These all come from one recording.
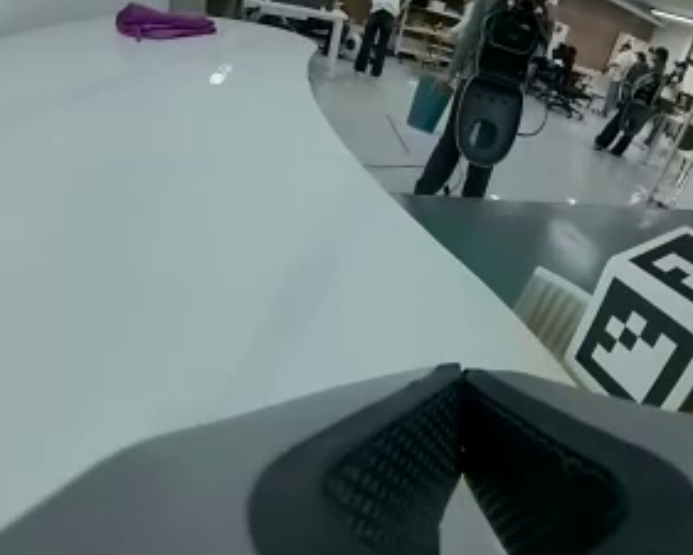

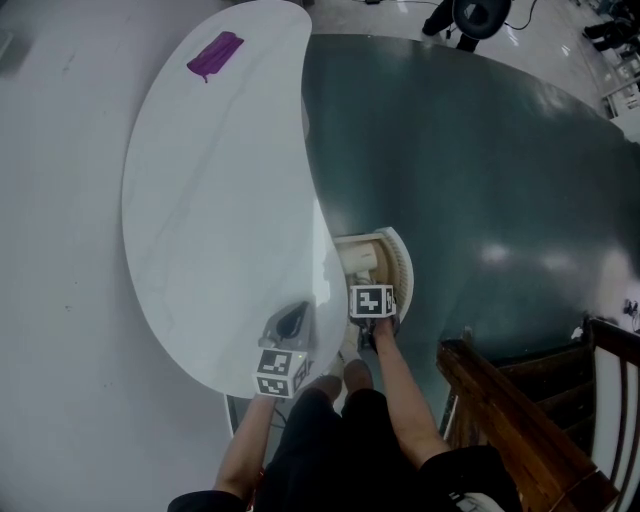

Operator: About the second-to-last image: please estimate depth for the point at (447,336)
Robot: 0.182 m.
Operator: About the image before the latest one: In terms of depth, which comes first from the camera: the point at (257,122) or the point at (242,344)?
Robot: The point at (242,344).
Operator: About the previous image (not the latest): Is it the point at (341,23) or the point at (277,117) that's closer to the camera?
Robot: The point at (277,117).
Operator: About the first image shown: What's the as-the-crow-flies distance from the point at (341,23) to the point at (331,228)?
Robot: 4.652 m.
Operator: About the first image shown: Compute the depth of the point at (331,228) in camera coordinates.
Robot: 0.235 m.
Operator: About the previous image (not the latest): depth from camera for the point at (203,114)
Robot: 0.331 m.
